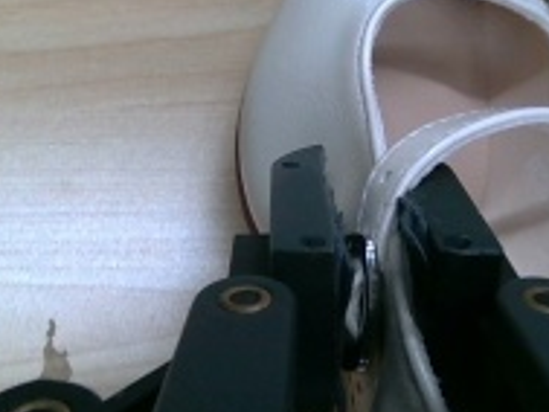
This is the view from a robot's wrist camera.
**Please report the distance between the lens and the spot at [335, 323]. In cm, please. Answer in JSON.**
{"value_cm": 8.2}

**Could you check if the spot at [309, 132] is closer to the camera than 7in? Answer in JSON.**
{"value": true}

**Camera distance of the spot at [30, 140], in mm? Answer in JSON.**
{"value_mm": 159}

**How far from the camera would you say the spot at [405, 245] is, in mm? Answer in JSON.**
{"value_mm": 92}

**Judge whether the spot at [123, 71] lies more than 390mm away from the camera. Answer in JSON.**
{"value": false}

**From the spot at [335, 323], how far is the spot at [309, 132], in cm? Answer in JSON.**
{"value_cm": 6.2}

